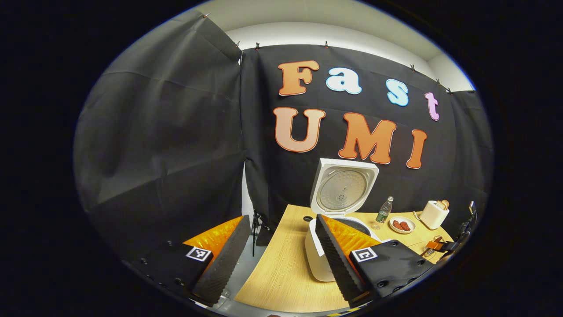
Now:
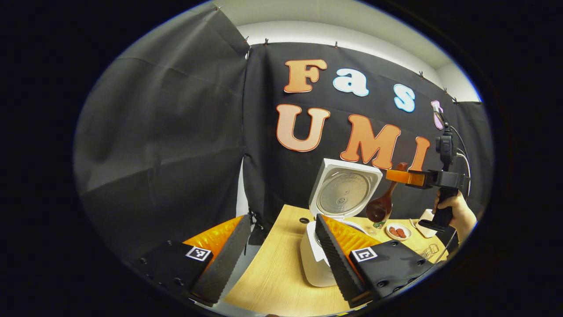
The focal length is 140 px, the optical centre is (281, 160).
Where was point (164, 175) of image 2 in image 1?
[171, 183]
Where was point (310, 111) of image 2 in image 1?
[306, 112]
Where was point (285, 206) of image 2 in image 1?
[288, 206]
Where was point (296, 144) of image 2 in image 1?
[295, 145]
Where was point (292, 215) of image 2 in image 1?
[296, 215]
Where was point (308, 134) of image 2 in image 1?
[306, 135]
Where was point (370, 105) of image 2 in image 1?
[364, 102]
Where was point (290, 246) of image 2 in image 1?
[295, 244]
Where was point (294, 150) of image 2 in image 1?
[293, 151]
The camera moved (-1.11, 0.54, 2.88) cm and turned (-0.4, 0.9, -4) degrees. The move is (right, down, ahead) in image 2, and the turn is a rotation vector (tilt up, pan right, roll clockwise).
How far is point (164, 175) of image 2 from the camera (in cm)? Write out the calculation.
Same point in image 1: (171, 183)
Lens distortion: too large to triangulate
Depth by eye ≈ 37.4 cm
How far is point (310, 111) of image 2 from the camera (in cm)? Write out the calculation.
Same point in image 1: (306, 112)
Lens distortion: too large to triangulate
Depth by eye ≈ 77.9 cm
